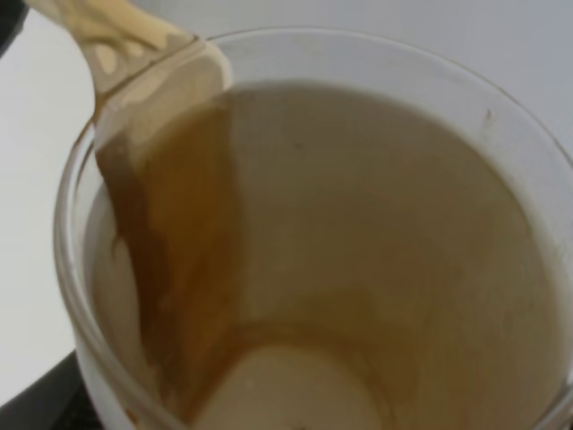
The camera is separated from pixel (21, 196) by 23.2 centimetres.
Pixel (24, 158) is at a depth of 22.7 centimetres.
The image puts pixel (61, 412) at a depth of 9.3 centimetres.
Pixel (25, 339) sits 26.0 centimetres from the camera.
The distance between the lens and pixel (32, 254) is 24.7 centimetres.
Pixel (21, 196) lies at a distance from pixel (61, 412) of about 16.4 centimetres.
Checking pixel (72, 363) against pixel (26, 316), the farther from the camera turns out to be pixel (26, 316).
